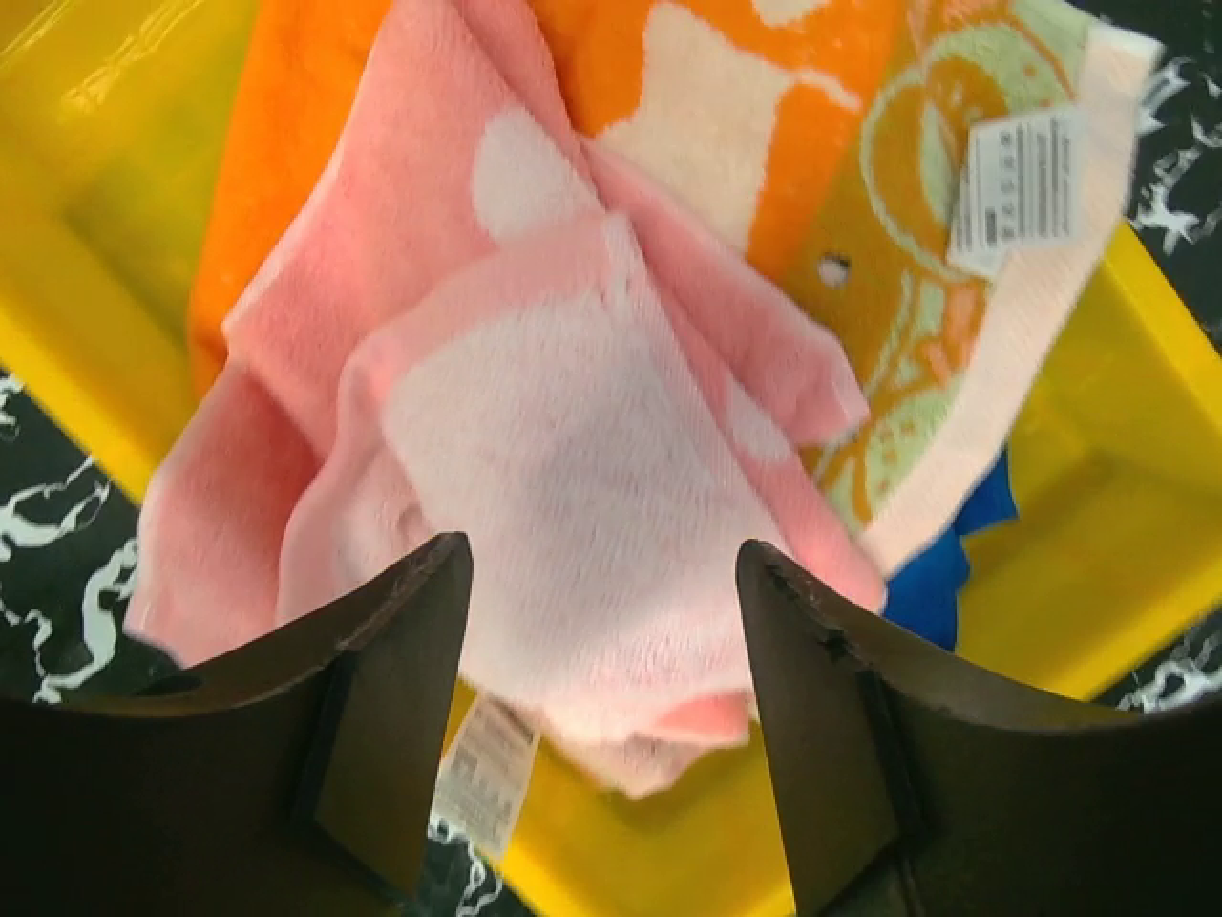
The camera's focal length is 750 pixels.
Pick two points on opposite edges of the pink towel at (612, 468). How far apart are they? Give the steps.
Real size ≈ 21.0 cm
Endpoints: (253, 281), (878, 607)
Size in pixels = √((878 - 253)² + (607 - 281)²) = 705 px
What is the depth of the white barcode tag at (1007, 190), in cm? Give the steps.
Real size ≈ 3.1 cm
Endpoints: (959, 189), (1080, 193)
Size in pixels = √((1080 - 959)² + (193 - 189)²) = 121 px
Distance = focal length × real size / size in pixels = 750 × 3.1 / 121 = 19.2 cm
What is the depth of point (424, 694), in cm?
11.7
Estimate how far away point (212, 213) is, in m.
0.227
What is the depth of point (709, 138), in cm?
19.1
